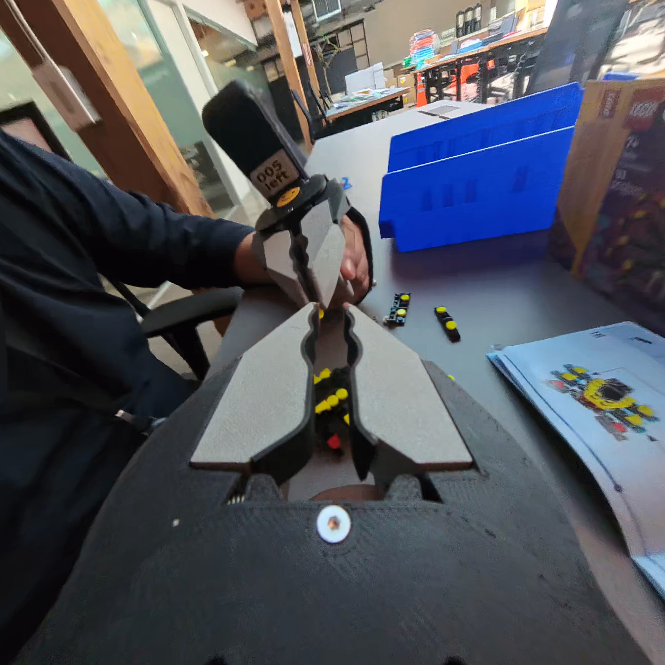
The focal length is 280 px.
Query: When you look at this picture and think about how far things are from the camera, which would you say is nearer, the spot at (451, 66) or the spot at (342, 135)?
Result: the spot at (342, 135)
Query: How far does the spot at (200, 615) sit from the spot at (593, 369)?
Result: 23 centimeters
Query: Taking depth into account, what's the distance between the spot at (148, 55) and the spot at (324, 2)?
Result: 377 centimeters
Query: For the spot at (593, 369) and the spot at (324, 2), which is farther from the camera?
Result: the spot at (324, 2)
Query: What distance separates the spot at (200, 615) from the camera?
Result: 4 centimeters
